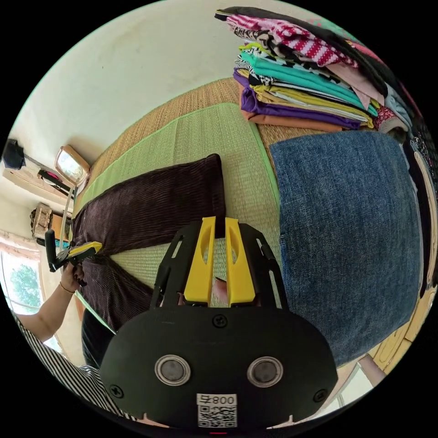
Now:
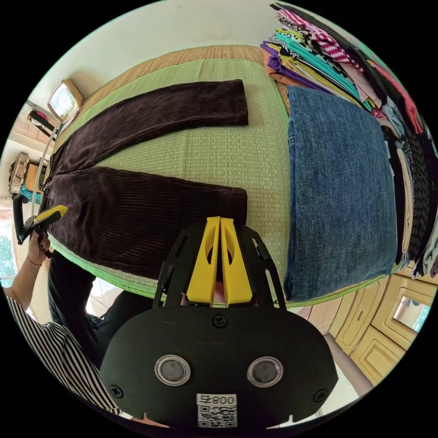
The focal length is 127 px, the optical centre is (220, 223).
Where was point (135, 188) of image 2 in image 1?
[145, 294]
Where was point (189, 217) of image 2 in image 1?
hidden
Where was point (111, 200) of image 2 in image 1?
[129, 297]
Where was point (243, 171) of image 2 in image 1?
hidden
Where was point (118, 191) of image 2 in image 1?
[133, 292]
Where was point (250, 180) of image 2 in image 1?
hidden
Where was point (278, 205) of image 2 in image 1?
hidden
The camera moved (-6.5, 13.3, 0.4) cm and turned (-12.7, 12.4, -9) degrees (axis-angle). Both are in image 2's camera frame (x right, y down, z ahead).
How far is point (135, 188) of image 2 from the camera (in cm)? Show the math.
Same point in image 1: (145, 294)
Lens distortion: too large to triangulate
Depth by eye ≈ 19.3 cm
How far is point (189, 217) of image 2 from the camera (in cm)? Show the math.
Same point in image 1: hidden, so can't triangulate
Depth by eye ≈ 18.3 cm
